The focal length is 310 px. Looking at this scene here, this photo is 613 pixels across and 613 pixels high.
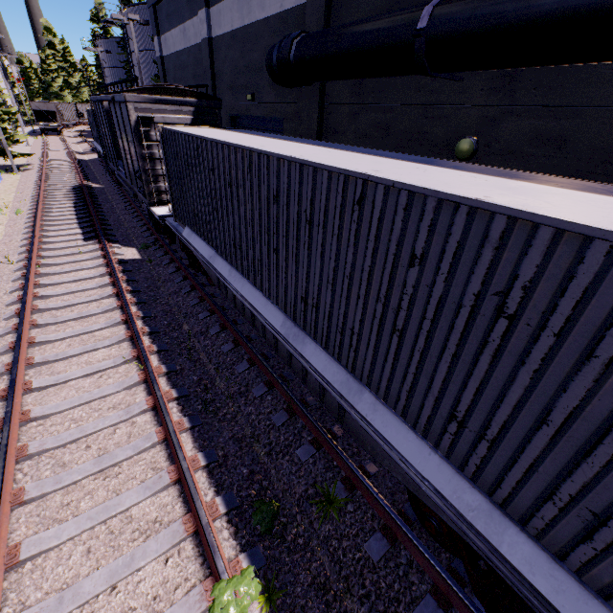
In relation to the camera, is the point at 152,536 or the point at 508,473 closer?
the point at 508,473

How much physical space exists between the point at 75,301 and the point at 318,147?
7.48 metres

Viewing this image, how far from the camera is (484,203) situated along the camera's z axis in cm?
216

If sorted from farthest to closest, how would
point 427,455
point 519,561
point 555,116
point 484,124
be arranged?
1. point 484,124
2. point 555,116
3. point 427,455
4. point 519,561

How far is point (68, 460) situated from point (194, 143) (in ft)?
20.5

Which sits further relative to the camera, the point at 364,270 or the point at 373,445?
the point at 373,445

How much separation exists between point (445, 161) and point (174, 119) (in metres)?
9.54

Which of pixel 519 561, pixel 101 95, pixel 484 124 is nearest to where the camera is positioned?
pixel 519 561

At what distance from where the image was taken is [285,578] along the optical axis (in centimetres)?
360

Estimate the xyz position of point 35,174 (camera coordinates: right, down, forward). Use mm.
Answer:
(-19077, -9285, 21609)

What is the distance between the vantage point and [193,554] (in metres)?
3.74

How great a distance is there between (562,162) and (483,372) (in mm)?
5183

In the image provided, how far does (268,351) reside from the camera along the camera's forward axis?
6.95 metres

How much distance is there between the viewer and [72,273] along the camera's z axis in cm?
965

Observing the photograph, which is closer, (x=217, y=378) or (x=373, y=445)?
(x=373, y=445)

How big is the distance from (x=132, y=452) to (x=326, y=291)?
388 cm

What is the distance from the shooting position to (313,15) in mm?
8812

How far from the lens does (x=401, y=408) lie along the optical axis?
11.2 ft

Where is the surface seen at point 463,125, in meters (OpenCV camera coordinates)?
(3.34, -3.85, 6.54)

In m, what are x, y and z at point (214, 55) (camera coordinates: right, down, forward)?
(-4.45, -12.10, 14.75)

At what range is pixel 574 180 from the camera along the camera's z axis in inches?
137

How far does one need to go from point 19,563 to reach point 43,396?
2890 millimetres

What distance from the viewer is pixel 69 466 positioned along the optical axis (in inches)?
179
